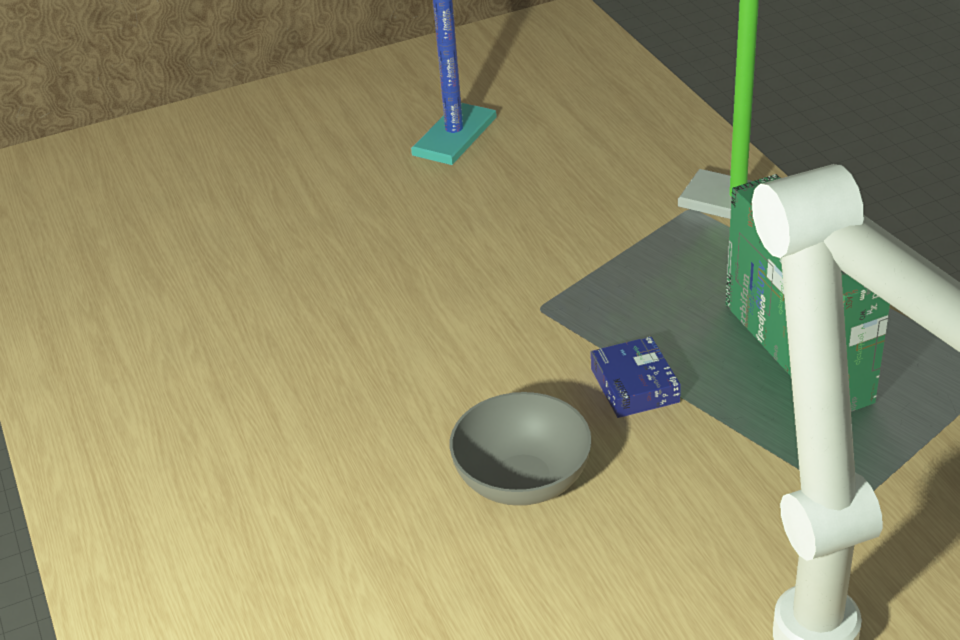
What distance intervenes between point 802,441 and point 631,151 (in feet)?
2.681

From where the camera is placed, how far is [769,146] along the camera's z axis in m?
3.492

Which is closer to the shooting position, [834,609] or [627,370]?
[834,609]

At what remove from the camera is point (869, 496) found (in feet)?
3.817

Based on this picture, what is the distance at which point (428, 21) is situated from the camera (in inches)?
85.09

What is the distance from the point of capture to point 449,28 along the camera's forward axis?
6.018ft

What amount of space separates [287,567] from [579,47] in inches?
40.12

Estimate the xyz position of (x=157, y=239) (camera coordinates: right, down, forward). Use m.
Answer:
(-0.402, -0.100, 1.813)

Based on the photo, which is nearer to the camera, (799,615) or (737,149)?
(799,615)

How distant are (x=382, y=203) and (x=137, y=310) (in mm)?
339

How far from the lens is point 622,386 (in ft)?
4.951

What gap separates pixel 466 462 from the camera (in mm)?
1450

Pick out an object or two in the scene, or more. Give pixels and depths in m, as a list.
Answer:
- box (635, 377): 1.518 m

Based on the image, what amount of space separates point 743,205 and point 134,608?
73.5cm

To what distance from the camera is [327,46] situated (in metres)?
2.117

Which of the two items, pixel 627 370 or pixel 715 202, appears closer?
pixel 627 370

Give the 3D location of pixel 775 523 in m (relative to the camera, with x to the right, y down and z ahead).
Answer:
(0.282, 0.194, 1.388)

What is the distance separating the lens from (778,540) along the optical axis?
1.372 meters
